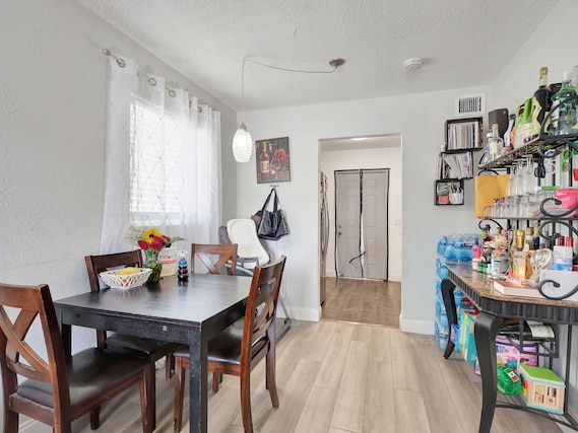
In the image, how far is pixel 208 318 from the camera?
49.0 inches

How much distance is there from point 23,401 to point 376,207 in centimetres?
502

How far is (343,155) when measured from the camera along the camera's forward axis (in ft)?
17.7

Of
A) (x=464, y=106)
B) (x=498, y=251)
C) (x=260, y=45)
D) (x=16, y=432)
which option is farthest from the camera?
(x=464, y=106)

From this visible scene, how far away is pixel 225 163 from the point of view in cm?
334

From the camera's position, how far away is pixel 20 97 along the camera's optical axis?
1.43 m

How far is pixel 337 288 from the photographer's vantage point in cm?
472

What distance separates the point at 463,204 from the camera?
9.12 feet

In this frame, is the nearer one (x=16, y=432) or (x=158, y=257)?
(x=16, y=432)

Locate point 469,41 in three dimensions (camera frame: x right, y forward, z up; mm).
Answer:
(1260, 2064, 1226)

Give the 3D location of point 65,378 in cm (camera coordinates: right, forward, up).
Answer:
(-82, 106, -59)

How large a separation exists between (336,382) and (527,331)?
1.19m

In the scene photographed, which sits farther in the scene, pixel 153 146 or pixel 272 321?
pixel 153 146

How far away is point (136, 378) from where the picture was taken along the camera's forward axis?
136 centimetres

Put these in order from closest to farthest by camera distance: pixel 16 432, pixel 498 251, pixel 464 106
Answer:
pixel 16 432, pixel 498 251, pixel 464 106

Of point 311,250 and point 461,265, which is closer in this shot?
point 461,265

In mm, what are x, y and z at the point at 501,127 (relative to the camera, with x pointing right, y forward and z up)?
(1554, 2171, 655)

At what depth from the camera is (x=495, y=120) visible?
2.18 metres

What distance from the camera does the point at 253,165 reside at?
348 centimetres

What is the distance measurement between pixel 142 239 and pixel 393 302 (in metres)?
3.29

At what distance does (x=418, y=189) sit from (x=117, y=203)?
2622 mm

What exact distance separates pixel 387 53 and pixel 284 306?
2.56 metres

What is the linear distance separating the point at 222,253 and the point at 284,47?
1.63m
